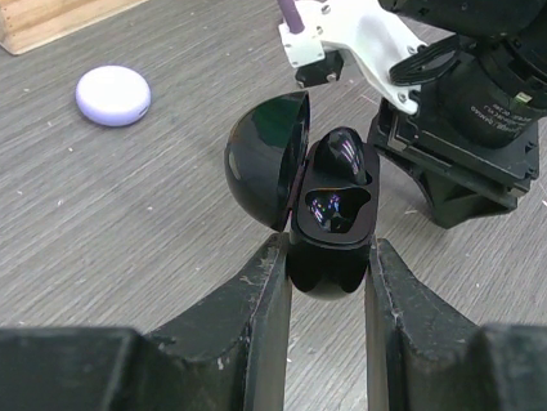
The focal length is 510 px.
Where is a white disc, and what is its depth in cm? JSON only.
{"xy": [112, 93], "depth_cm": 34.7}
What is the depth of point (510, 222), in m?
0.39
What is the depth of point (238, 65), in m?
0.42
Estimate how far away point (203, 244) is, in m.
0.32
